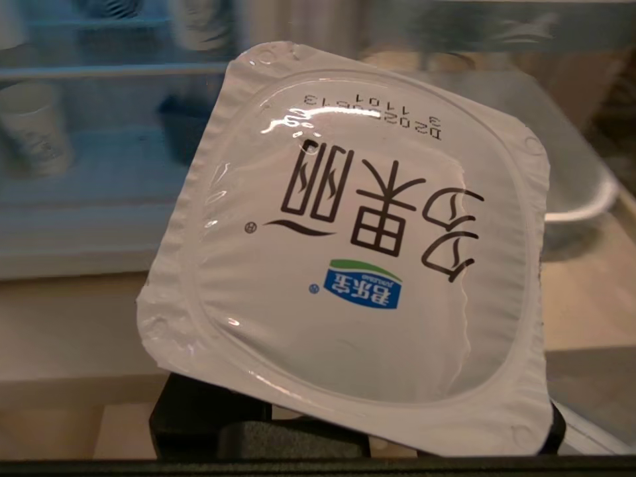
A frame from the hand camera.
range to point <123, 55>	47cm
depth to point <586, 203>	56cm
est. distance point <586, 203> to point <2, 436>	80cm
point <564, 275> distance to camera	52cm
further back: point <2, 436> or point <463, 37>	Point <2, 436>
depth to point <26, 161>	49cm
